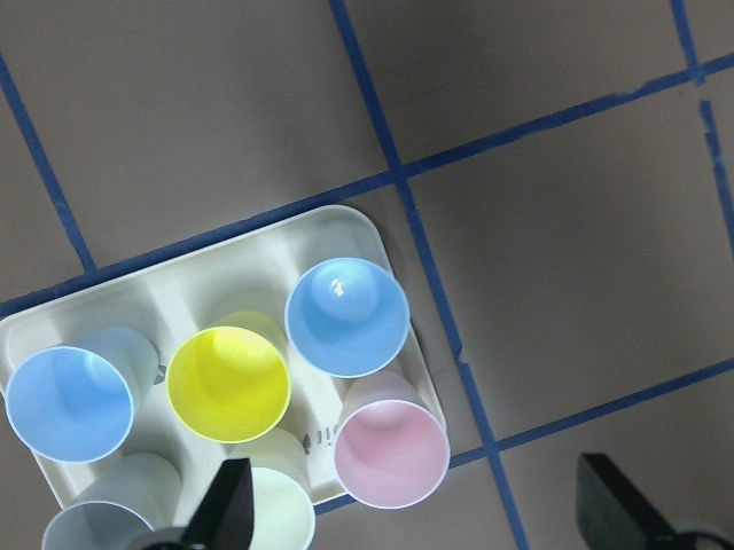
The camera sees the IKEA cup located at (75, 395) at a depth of 13.2 in.
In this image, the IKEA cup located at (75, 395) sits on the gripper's left.
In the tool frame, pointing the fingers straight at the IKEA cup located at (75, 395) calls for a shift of 7.9 in to the left and 1.4 in down.
